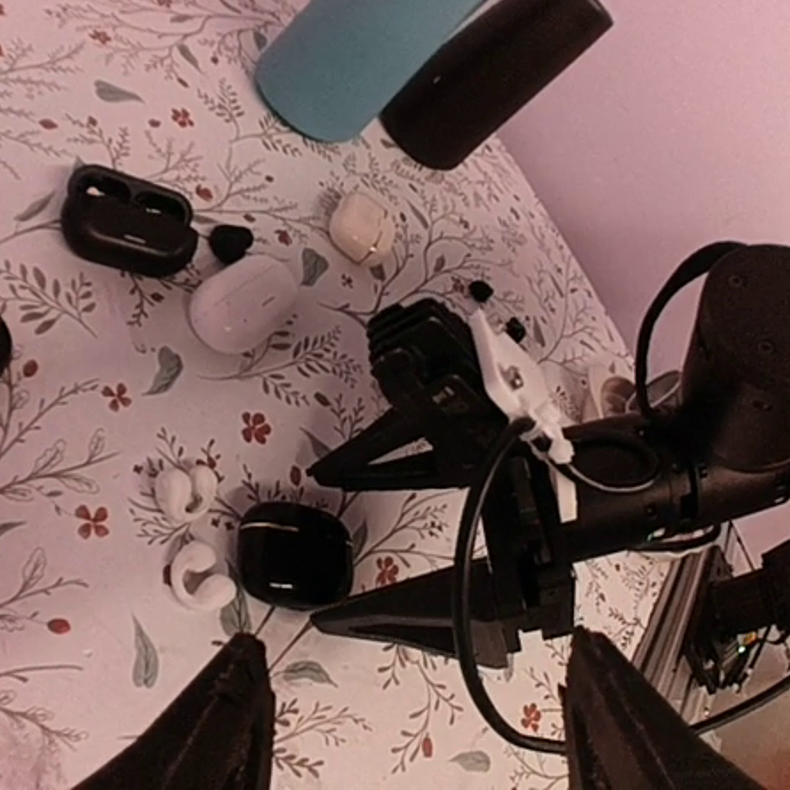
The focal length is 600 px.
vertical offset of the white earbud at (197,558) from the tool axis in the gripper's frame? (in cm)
down 7.6

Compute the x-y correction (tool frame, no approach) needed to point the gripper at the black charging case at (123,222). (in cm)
left 12.9, then up 3.7

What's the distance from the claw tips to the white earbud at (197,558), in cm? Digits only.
15.1

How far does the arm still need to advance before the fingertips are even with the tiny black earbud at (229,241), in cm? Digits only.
23.5

